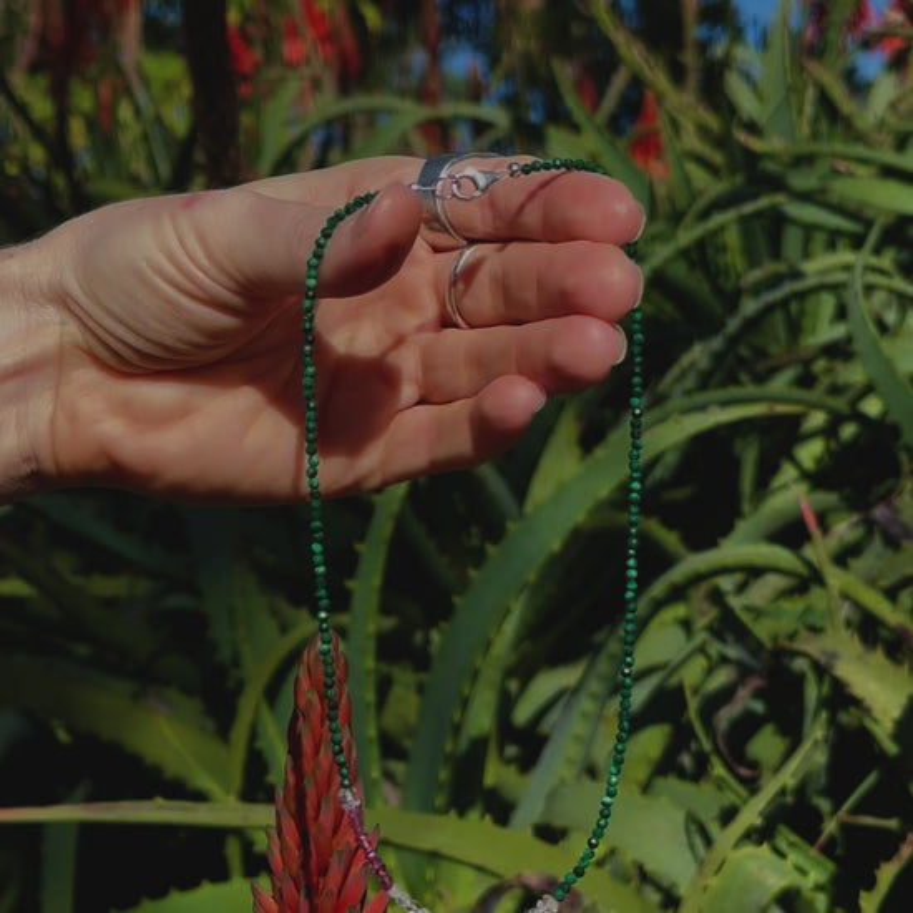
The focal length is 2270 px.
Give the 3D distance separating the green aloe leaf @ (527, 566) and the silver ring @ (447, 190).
18.3 cm
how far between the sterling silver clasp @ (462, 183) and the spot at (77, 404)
13.9 cm
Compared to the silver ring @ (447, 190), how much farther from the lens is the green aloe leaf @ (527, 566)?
15.2 cm
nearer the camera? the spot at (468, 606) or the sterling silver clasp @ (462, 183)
the sterling silver clasp @ (462, 183)
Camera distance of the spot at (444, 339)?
58.1 cm
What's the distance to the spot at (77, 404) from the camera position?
62.3 cm
